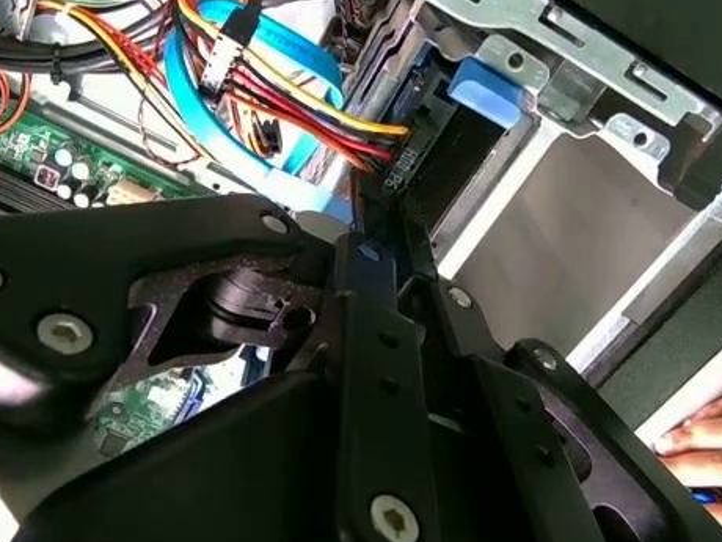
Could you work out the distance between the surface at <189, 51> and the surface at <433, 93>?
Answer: 5.9 centimeters
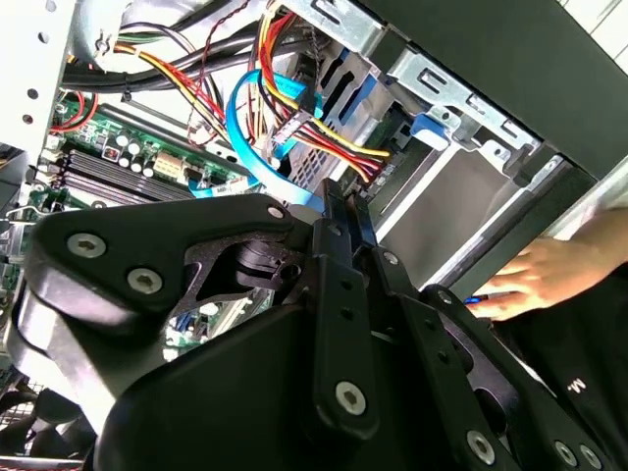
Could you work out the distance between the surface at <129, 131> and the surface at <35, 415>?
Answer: 25.0 centimeters
